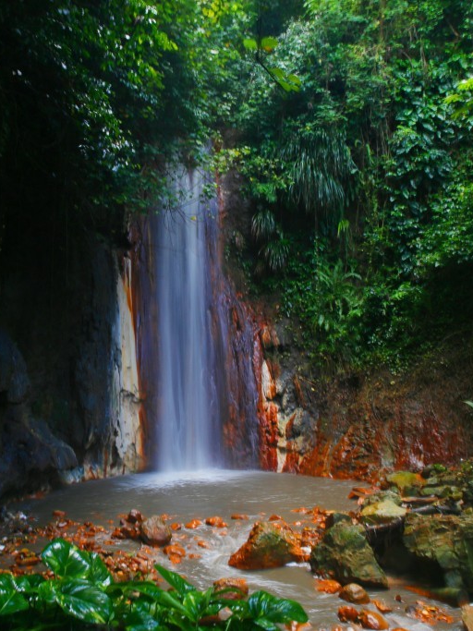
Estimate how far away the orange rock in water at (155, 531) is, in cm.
450.0
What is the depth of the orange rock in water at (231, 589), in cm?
361.3
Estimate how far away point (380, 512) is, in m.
4.422
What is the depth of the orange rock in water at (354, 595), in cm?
341.2
